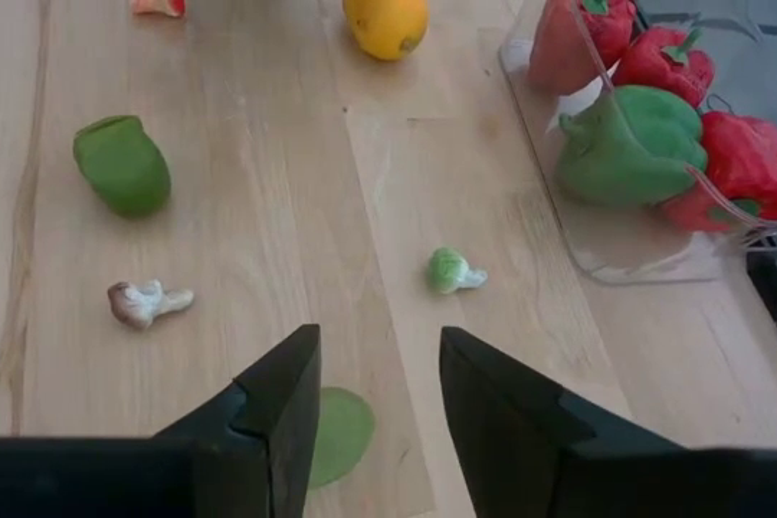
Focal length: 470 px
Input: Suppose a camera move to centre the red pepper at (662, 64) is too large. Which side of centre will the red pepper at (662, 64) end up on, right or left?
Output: left
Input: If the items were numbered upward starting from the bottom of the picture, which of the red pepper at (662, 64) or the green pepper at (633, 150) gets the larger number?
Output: the red pepper
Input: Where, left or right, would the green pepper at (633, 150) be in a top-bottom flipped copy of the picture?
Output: right
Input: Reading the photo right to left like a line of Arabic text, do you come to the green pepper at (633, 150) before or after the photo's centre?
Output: before
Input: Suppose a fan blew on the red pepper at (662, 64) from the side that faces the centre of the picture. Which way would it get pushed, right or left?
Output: right
